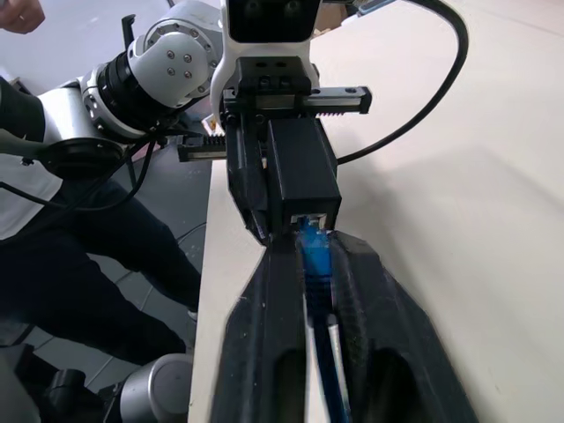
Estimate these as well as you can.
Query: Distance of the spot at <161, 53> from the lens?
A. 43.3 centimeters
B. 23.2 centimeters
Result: B. 23.2 centimeters
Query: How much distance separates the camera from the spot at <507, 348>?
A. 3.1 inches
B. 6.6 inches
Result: B. 6.6 inches
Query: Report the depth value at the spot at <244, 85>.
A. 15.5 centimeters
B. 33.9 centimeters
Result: A. 15.5 centimeters
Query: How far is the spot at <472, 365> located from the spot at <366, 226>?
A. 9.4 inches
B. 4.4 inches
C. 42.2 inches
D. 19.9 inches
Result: B. 4.4 inches
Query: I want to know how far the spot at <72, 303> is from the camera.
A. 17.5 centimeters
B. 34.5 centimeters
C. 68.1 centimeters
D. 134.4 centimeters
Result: C. 68.1 centimeters
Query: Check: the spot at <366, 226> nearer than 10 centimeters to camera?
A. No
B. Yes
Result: A. No
